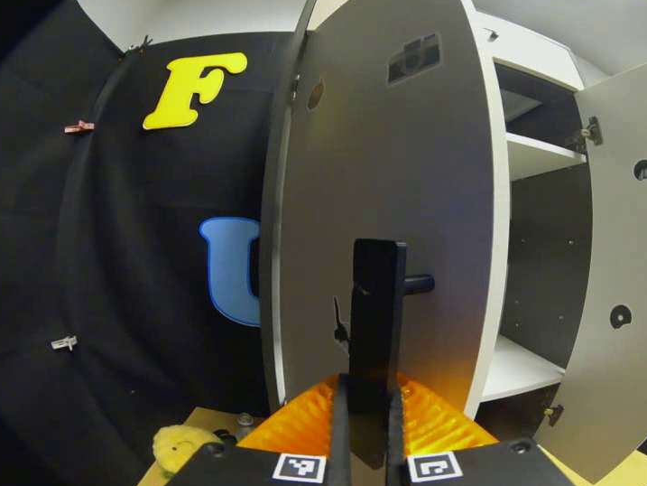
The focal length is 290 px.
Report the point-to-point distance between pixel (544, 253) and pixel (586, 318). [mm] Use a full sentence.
The direct distance between pixel (544, 253) and pixel (586, 318) works out to 88 mm.

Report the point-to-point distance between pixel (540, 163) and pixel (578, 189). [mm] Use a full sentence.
The direct distance between pixel (540, 163) and pixel (578, 189) works out to 42 mm.

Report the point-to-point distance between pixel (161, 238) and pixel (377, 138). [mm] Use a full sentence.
The direct distance between pixel (161, 238) and pixel (377, 138) works out to 310 mm.

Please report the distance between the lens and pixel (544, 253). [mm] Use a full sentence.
Pixel (544, 253) sits 204 mm from the camera.

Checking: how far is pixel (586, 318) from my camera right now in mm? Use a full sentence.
The z-distance from the camera to pixel (586, 318) is 135 mm.

